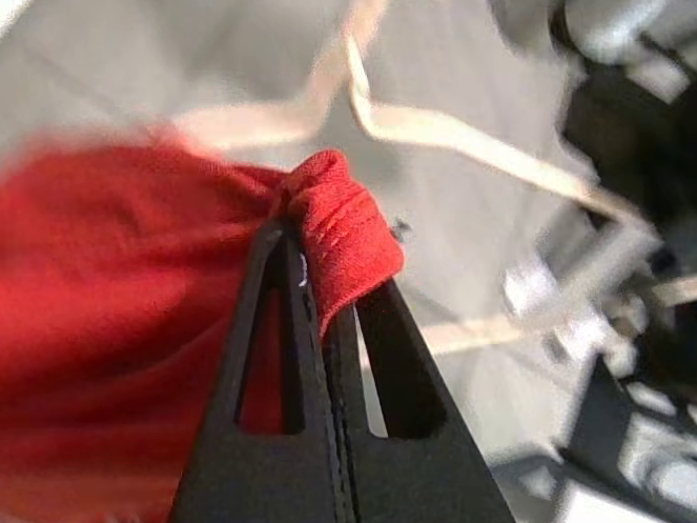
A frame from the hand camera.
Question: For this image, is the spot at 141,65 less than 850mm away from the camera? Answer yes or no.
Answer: No.

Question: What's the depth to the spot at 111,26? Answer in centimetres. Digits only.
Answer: 120.1

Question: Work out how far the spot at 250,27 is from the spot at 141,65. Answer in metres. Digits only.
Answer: 0.244

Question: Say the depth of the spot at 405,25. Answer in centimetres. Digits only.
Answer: 148.2

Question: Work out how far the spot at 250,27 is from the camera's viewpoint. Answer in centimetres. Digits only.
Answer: 131.3

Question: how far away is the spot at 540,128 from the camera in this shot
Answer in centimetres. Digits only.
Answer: 152.4

